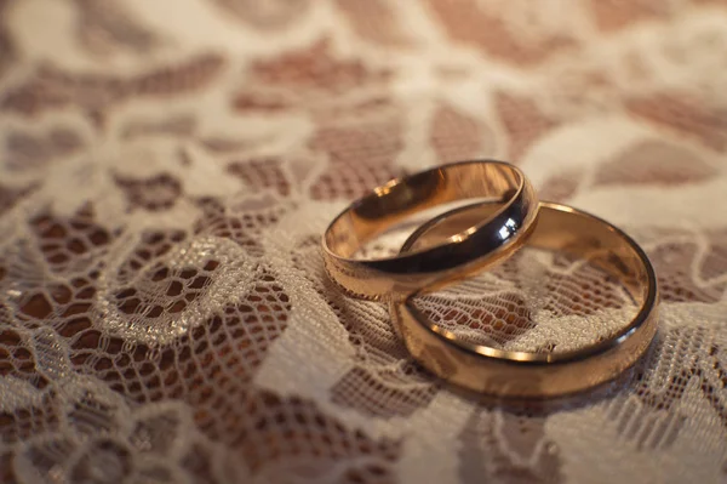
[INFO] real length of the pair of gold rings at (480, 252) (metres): 0.028
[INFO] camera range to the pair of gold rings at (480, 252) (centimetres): 8.4
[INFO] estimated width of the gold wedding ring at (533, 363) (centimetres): 2.1
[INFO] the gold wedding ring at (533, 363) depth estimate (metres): 0.081
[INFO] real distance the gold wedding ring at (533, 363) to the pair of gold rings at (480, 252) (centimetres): 1.0
